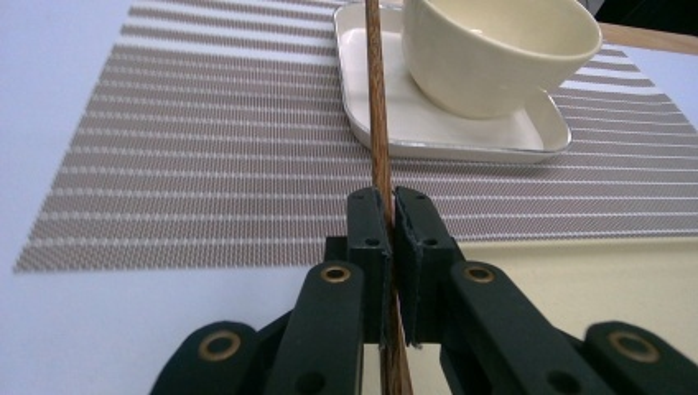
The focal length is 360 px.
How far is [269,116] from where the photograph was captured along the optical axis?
0.696ft

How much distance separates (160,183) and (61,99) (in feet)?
0.262

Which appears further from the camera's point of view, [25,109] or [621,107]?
[621,107]

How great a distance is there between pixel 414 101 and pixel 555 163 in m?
0.104

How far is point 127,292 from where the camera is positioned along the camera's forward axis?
0.459 ft

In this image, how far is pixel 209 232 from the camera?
0.161 metres

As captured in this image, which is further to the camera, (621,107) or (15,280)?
(621,107)

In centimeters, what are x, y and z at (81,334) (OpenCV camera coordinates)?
(-9.8, 5.0, 12.9)

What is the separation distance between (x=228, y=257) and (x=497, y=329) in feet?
0.413

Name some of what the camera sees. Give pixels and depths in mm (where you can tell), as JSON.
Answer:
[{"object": "thin brown wooden chopstick", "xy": [379, 140]}, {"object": "white square plate", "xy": [460, 130], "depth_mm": 235}]

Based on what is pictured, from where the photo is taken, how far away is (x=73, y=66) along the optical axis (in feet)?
0.674

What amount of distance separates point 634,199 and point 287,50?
0.839 feet

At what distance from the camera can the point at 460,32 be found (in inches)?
7.07

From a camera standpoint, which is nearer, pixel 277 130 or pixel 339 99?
pixel 277 130

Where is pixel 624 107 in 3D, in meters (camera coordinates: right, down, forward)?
(0.233, -0.076, 0.300)

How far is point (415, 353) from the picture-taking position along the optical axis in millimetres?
138

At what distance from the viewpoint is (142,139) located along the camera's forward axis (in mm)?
184

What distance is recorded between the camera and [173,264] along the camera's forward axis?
15.0 centimetres
